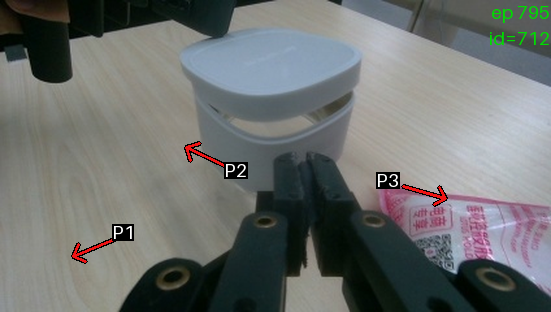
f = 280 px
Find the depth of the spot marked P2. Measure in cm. 26.2 cm
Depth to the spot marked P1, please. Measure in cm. 18.5 cm
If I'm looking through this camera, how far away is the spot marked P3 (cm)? 18.2 cm
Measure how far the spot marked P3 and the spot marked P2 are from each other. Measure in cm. 21.1 cm
